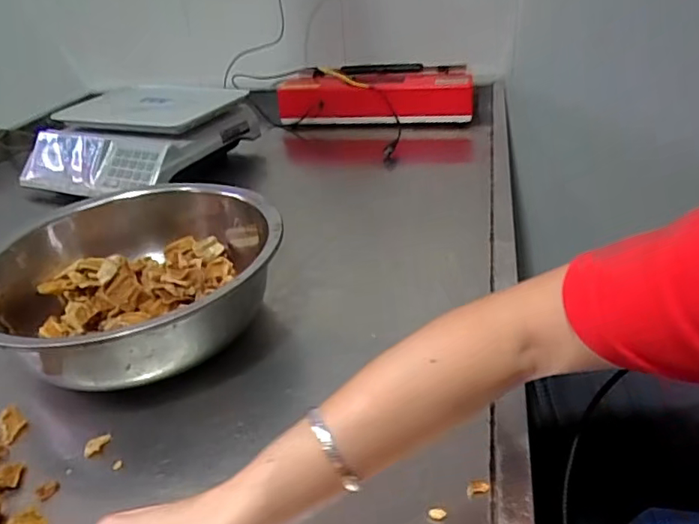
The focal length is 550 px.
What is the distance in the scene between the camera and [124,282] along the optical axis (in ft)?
2.09

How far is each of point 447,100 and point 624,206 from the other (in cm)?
49.0

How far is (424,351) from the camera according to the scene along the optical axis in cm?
36.6

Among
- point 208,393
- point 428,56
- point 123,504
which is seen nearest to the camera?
point 123,504

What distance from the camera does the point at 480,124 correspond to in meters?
1.12

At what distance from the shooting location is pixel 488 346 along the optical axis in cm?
36.3

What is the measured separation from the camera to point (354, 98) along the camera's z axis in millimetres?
1088

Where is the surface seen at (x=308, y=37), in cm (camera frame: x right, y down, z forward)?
(-8.4, -46.4, 114.0)

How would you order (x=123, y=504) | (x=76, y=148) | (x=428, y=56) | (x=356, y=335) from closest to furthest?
(x=123, y=504)
(x=356, y=335)
(x=76, y=148)
(x=428, y=56)

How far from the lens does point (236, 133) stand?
3.393 ft

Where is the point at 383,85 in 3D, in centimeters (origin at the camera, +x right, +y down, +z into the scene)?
(6.7, -34.5, 107.9)

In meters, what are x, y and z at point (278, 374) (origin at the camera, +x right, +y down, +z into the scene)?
(-0.075, 0.120, 0.588)

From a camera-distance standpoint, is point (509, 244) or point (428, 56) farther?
point (428, 56)

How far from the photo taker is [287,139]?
1.16 meters

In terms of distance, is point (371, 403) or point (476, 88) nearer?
point (371, 403)

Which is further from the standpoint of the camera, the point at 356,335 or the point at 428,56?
the point at 428,56

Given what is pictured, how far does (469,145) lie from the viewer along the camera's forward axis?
3.585 ft

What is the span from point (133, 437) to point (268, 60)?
33.59 inches

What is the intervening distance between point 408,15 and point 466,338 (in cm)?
114.5

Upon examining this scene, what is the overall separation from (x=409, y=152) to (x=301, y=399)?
0.65 meters

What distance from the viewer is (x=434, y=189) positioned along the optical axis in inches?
37.67

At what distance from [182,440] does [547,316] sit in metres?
0.35

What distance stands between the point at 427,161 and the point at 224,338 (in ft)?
2.11
